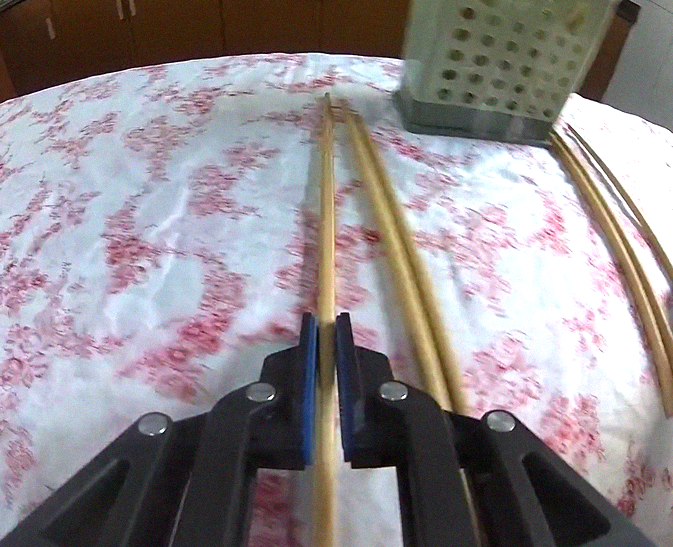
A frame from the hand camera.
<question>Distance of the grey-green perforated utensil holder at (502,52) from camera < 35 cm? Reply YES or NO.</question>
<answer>YES.</answer>
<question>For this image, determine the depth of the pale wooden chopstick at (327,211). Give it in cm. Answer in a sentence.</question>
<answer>The range from the camera to the pale wooden chopstick at (327,211) is 16.4 cm.</answer>
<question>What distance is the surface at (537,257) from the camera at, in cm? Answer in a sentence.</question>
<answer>Measured from the camera, the surface at (537,257) is 16.4 cm away.</answer>
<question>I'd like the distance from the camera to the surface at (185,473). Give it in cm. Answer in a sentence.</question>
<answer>The camera sees the surface at (185,473) at a depth of 6.4 cm.</answer>
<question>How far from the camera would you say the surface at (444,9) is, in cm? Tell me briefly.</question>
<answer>The depth of the surface at (444,9) is 14.4 cm.</answer>
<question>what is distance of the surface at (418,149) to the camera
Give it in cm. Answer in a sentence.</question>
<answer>The distance from the camera to the surface at (418,149) is 20.7 cm.</answer>
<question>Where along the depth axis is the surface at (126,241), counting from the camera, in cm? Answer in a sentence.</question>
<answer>The surface at (126,241) appears at a camera distance of 14.8 cm.</answer>
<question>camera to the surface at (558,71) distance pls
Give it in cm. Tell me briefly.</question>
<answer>The scene depth at the surface at (558,71) is 17.3 cm.</answer>
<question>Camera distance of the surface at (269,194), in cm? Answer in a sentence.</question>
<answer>From where the picture was taken, the surface at (269,194) is about 17.3 cm away.</answer>
